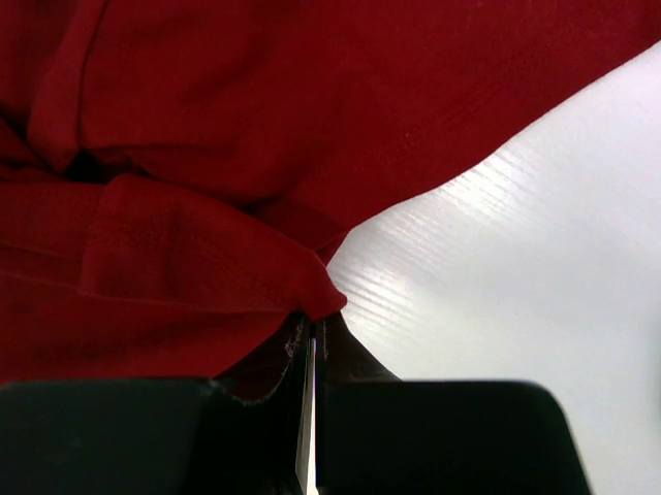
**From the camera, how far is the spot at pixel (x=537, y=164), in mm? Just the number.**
164

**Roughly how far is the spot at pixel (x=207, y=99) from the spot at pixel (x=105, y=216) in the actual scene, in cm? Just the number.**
5.5

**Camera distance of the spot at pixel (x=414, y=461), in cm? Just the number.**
3.0

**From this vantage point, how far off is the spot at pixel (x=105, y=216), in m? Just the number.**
0.144

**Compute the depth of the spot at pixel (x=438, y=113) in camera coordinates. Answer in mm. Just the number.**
154

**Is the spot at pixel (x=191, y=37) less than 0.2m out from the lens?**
yes

